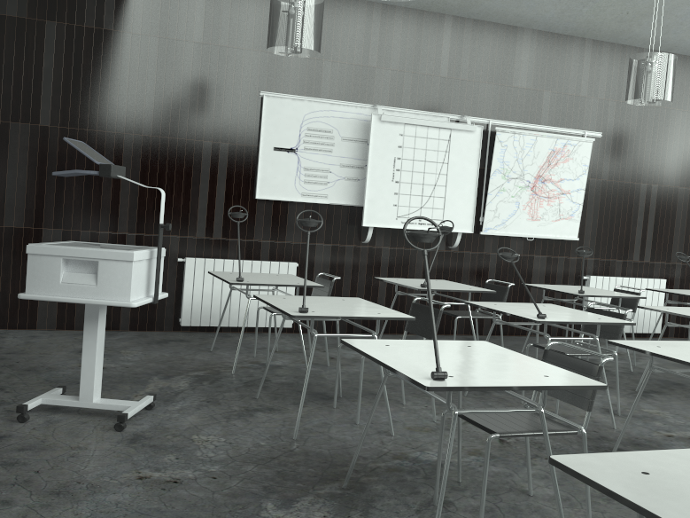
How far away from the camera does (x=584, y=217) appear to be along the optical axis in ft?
28.2

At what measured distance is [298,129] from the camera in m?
7.41

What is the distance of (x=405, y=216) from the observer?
300 inches

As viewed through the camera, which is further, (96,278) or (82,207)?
(82,207)

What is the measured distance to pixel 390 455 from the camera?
3.94 meters

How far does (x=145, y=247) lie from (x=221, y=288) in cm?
298

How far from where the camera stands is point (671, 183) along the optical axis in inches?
352

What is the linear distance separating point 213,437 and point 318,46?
8.74ft

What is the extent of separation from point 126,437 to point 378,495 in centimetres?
137

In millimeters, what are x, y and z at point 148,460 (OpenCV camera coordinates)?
(-901, 924, 3625)

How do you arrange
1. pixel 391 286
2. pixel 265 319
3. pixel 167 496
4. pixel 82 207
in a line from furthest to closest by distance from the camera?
1. pixel 391 286
2. pixel 265 319
3. pixel 82 207
4. pixel 167 496

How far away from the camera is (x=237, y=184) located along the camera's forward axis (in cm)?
729

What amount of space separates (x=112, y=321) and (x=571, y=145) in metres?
4.96

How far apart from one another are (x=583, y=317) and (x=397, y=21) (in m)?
4.07

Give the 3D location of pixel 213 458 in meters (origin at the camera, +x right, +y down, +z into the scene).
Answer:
(-0.62, 0.94, 3.72)

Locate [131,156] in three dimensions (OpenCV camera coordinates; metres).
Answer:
(-1.89, -0.90, 6.96)

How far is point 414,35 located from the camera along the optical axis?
25.5 ft

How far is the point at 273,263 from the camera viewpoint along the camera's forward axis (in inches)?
291

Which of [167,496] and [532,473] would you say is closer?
[167,496]

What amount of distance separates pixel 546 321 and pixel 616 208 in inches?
185

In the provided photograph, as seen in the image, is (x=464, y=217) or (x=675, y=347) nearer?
(x=675, y=347)

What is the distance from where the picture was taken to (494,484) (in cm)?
361

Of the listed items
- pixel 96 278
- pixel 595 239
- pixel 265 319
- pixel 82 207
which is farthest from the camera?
pixel 595 239
